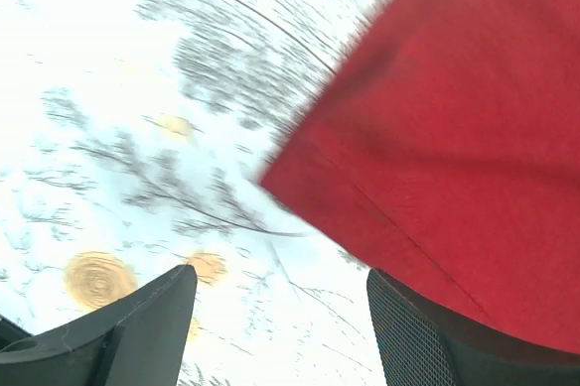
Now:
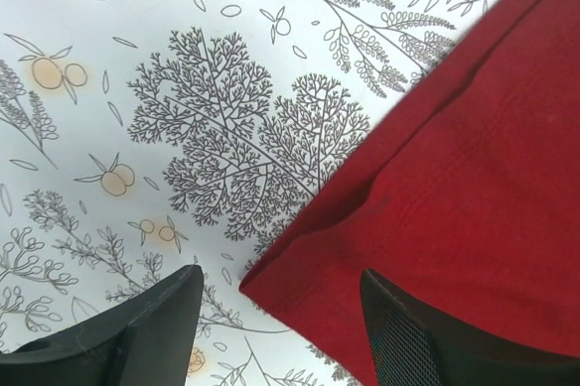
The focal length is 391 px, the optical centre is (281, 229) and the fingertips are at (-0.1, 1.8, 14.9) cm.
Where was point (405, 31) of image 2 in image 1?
out of view
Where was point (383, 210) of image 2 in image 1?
[412, 77]
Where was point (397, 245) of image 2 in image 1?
[430, 120]
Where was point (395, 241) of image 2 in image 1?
[428, 115]
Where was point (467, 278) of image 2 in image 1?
[515, 157]
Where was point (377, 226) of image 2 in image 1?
[406, 97]
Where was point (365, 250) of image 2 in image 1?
[394, 128]
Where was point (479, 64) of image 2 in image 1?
out of view
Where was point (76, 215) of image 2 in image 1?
[90, 112]
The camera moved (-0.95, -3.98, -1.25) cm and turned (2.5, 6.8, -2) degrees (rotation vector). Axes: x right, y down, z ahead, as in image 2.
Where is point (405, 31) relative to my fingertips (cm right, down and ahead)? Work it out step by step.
Match in image 1: out of view, so can't triangulate
Depth ≈ 14.7 cm
Right of the camera ≈ 4.7 cm
Down from the camera ≈ -7.6 cm
Offset = (right, down, depth) − fingertips = (4.7, -7.6, 14.7) − (-0.1, 1.8, 14.9) = (4.8, -9.4, -0.2) cm
Would the fingertips close on that exact spot? no
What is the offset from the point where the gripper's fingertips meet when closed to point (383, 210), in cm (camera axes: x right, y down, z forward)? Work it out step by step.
Match in image 1: (412, 77)
Lens distortion: small
Corrected for the turn = (412, 77) rotated by (-2.5, -6.8, 2) degrees = (365, 104)
Shift in y = 104 − 210 = -106 px
Pixels from centre = 104 − 229 = -125 px
Depth = (focal length × move down − pixels from centre × move ahead) ÷ shift = (391 × (-3.98) − (-125) × (-1.25)) ÷ (-106) = (-1556.18 − 156.25) ÷ (-106) = -1712.43 ÷ (-106) = 16.2 cm
Right of the camera = (x − centre x) × depth ÷ focal length = (383 − 281) × 16.2 ÷ 391 = 4.2 cm
Down from the camera = (y − centre y) × depth ÷ focal length = (210 − 229) × 16.2 ÷ 391 = -0.8 cm
Offset = (right, down, depth) − fingertips = (4.2, -0.8, 16.2) − (-0.1, 1.8, 14.9) = (4.3, -2.6, 1.3) cm
Would the fingertips close on that exact spot? no
